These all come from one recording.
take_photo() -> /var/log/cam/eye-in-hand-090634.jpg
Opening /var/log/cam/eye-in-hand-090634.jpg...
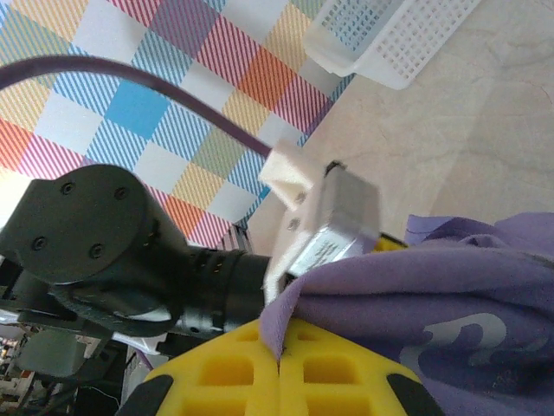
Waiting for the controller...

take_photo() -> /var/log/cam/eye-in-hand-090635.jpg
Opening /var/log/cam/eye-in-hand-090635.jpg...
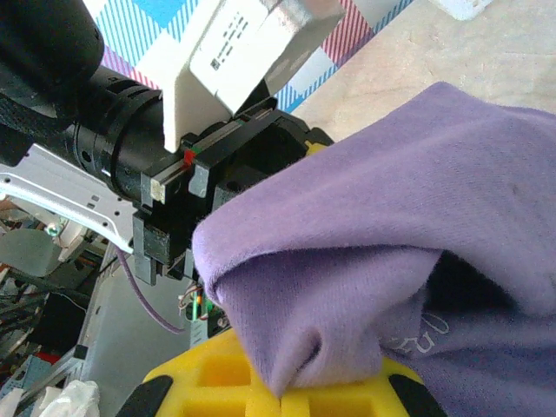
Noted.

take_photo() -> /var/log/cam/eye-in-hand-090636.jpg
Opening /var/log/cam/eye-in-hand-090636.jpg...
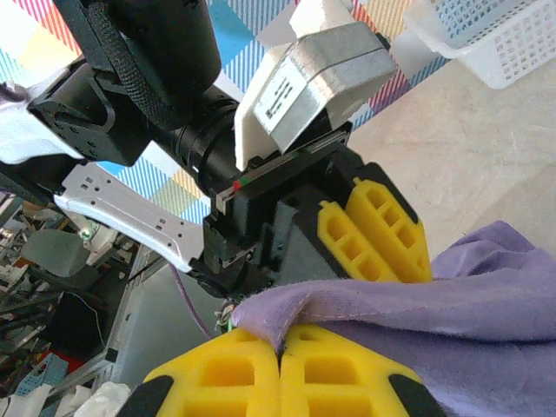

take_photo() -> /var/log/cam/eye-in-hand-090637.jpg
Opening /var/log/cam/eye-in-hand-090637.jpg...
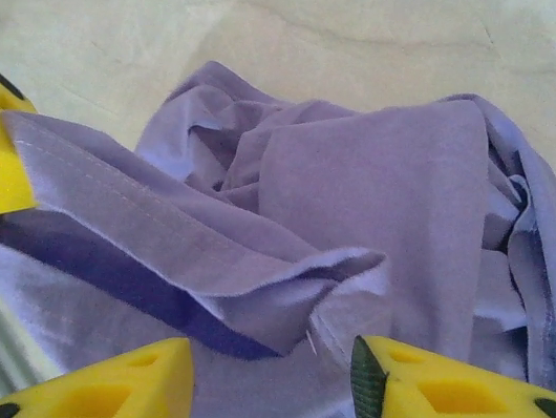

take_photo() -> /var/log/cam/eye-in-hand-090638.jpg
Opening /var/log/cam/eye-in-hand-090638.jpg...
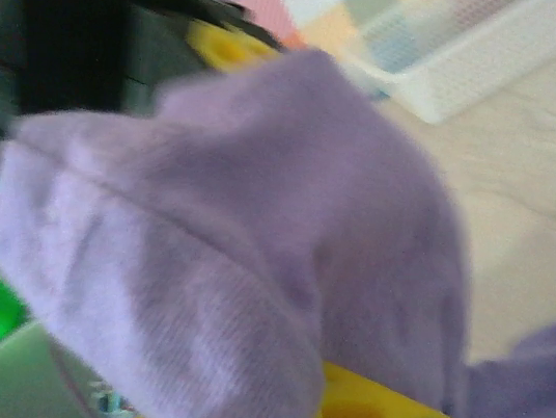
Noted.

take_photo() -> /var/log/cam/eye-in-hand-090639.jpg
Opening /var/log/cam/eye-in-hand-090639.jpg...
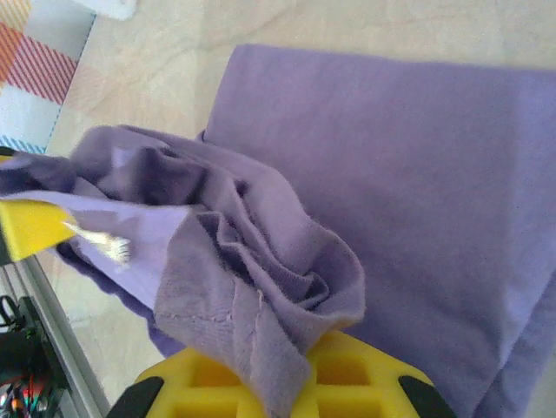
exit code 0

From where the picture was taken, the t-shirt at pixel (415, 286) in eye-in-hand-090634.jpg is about 95 mm away.
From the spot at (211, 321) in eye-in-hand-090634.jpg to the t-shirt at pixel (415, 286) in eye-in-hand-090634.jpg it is 133 mm.
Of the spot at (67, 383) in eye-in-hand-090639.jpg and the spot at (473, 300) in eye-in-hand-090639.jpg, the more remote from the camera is the spot at (67, 383) in eye-in-hand-090639.jpg.
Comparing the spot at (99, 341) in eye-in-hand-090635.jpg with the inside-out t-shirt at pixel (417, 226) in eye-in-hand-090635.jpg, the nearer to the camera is the inside-out t-shirt at pixel (417, 226) in eye-in-hand-090635.jpg.
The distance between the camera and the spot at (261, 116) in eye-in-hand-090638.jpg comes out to 78 mm.
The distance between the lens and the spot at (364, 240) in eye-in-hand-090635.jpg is 65 mm.
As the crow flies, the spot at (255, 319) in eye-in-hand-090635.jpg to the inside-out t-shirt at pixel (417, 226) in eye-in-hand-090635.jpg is 36 mm.
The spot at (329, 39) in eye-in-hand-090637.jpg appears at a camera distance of 364 mm.
